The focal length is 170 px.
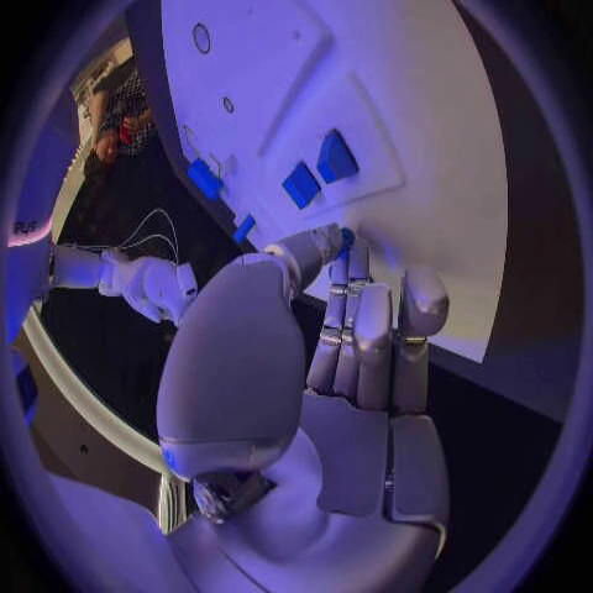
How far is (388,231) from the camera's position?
0.336ft

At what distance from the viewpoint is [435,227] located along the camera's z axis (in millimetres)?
74

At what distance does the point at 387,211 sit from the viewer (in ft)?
0.30

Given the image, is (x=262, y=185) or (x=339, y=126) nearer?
(x=339, y=126)

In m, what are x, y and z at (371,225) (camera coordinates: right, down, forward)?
(0.052, -0.041, 0.110)

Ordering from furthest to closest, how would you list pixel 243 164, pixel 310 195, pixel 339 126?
1. pixel 243 164
2. pixel 310 195
3. pixel 339 126

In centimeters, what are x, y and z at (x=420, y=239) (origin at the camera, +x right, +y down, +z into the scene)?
(7.6, -2.9, 8.7)

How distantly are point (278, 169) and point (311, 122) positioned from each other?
59 millimetres

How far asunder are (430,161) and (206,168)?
0.28 meters

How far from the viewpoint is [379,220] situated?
0.10 metres

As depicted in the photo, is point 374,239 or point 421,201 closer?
point 421,201

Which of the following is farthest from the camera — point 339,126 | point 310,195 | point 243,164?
point 243,164

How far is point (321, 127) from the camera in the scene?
0.07 m

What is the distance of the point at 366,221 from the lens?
0.11 meters

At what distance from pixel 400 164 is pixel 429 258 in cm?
5.5

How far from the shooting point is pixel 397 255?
0.366 ft

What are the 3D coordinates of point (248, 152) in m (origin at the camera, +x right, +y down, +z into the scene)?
(-0.047, -0.109, 0.132)

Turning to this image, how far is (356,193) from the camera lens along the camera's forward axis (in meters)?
0.09

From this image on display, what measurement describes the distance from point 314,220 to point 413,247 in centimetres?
9.0

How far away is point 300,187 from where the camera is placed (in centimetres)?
10.1

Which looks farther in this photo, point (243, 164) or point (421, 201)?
point (243, 164)

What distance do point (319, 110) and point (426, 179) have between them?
61 millimetres

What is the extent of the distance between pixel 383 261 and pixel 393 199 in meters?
0.05
